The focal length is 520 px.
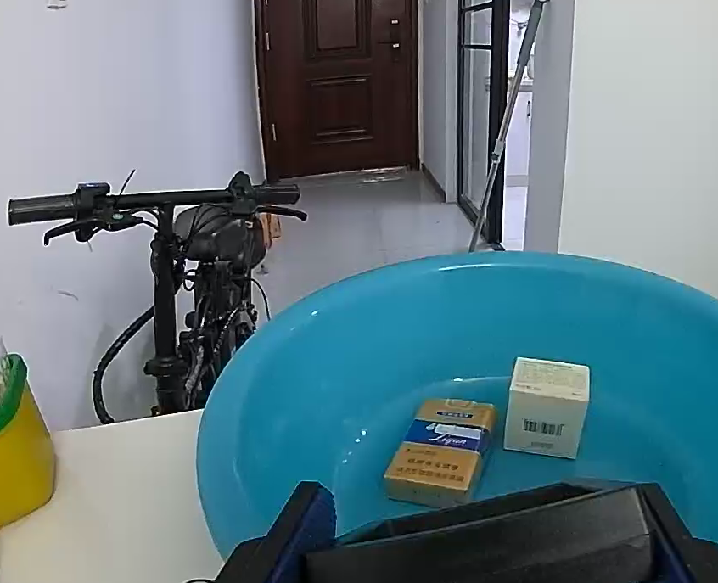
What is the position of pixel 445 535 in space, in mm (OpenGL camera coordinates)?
(15, -44, -87)

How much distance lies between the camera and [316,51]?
3.652 meters

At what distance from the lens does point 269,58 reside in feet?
11.997

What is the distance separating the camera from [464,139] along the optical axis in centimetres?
298.6

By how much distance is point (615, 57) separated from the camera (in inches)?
48.53

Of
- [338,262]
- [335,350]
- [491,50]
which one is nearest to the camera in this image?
[335,350]

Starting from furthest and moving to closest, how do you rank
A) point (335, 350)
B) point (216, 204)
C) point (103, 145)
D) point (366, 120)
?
point (366, 120) > point (103, 145) > point (216, 204) > point (335, 350)

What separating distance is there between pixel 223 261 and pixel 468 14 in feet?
7.105

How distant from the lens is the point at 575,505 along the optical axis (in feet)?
0.274

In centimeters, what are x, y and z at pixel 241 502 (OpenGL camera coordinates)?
(-5.2, -8.5, -20.1)

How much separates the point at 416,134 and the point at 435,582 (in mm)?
4111

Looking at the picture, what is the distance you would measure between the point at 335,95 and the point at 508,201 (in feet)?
5.998

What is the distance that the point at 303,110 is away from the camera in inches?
151.45

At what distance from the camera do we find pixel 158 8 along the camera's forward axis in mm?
1584

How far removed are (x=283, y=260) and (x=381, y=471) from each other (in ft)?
8.066

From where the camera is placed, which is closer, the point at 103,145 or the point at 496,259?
the point at 496,259

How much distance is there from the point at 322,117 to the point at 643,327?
382.5cm

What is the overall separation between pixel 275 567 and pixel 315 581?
0.010 metres

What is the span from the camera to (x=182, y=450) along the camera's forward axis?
0.377 metres

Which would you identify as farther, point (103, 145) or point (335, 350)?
point (103, 145)

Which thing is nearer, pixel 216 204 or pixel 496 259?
pixel 496 259

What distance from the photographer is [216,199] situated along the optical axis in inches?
31.26

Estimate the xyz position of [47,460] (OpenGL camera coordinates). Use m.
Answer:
(-0.256, -0.120, -0.346)
